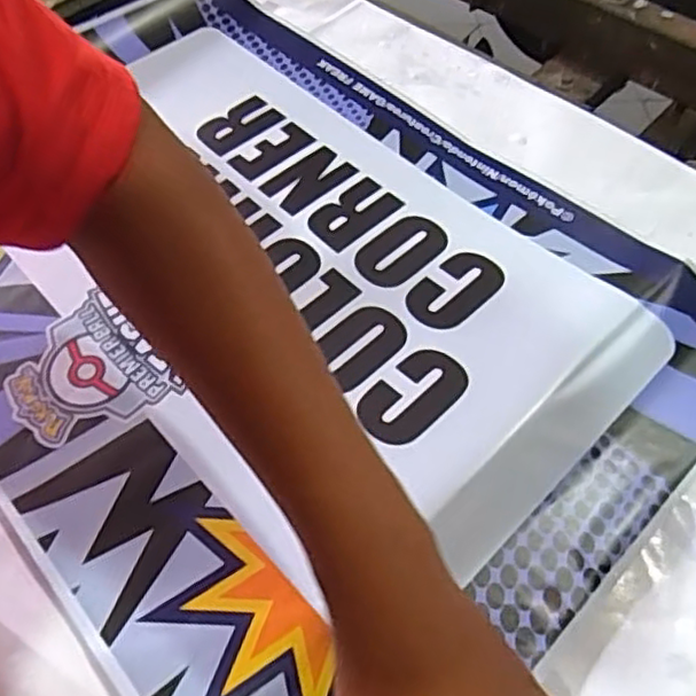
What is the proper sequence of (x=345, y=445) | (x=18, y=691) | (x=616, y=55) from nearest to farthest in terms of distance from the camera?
1. (x=345, y=445)
2. (x=18, y=691)
3. (x=616, y=55)

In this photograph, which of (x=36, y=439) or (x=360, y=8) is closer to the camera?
(x=36, y=439)

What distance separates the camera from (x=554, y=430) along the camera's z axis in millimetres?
442

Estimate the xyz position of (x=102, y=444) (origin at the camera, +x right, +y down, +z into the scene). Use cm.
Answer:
(-15.0, 5.6, 44.2)

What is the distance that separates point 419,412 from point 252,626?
0.497 ft

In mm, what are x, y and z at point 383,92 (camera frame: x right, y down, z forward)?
(31, -226, 614)

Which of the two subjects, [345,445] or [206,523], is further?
[206,523]

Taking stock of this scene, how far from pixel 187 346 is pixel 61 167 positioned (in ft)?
0.30

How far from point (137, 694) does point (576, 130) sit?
51.2cm

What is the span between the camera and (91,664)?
380 millimetres

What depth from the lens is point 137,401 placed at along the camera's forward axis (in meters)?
0.46

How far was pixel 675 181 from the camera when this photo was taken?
574 mm

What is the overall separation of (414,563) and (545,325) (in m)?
0.23

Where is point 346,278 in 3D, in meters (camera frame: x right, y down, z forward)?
(-0.002, -0.052, 0.511)

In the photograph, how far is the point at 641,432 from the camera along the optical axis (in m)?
0.45

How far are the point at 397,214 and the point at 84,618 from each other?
0.34 metres

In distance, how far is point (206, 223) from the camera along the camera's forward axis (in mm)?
327

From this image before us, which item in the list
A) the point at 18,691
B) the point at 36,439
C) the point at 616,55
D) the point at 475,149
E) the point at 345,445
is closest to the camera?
the point at 345,445

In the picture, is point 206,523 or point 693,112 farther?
point 693,112

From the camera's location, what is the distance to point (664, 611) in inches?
15.92

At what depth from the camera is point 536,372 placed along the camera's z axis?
460 millimetres

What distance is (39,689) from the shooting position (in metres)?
0.38

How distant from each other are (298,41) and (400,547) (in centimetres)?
51.2
